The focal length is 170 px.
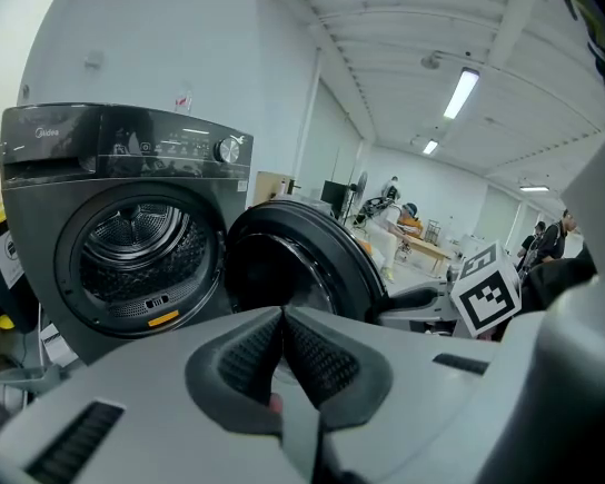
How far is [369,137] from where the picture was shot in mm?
4847

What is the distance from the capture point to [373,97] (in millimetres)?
2680

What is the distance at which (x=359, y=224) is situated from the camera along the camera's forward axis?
8.858 ft

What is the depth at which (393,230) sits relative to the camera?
95.04 inches

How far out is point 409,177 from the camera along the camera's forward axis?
4.919 metres

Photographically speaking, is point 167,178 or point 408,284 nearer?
point 167,178

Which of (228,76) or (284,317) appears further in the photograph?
(228,76)

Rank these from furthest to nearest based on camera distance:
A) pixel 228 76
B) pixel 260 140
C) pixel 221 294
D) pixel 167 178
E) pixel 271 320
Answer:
1. pixel 260 140
2. pixel 228 76
3. pixel 221 294
4. pixel 167 178
5. pixel 271 320

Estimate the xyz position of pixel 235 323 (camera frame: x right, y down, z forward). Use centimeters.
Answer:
(-3.6, 4.6, 8.6)

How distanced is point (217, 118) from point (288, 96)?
0.941 meters

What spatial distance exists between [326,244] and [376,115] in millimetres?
4845

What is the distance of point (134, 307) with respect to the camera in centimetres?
35.1

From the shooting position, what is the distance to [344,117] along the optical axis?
3.128m

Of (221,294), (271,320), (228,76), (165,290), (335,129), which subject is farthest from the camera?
(335,129)

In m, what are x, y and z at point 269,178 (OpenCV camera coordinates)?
(-0.338, -0.665, 1.657)

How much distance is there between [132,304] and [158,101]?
106.8cm

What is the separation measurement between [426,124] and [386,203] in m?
2.677

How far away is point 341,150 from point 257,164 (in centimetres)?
299.8

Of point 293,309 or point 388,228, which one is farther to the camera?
point 388,228

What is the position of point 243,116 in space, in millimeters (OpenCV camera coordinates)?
(-466, -1021, 1091)

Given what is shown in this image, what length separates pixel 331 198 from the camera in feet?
9.515

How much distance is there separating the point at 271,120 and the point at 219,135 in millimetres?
1383

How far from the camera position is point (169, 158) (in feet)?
0.852
